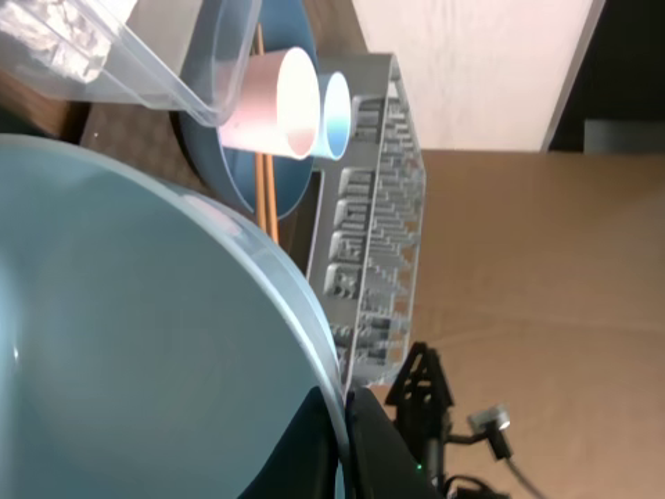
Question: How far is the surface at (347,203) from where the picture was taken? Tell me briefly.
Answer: The camera is 54.3 centimetres from the surface at (347,203).

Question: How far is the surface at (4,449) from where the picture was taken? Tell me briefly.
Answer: The camera is 12.3 centimetres from the surface at (4,449).

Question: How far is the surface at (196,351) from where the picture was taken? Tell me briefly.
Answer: The camera is 13.0 centimetres from the surface at (196,351).

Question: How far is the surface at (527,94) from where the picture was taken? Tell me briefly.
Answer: The camera is 89.5 centimetres from the surface at (527,94).

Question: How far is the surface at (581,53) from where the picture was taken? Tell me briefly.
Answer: The camera is 76.3 centimetres from the surface at (581,53).

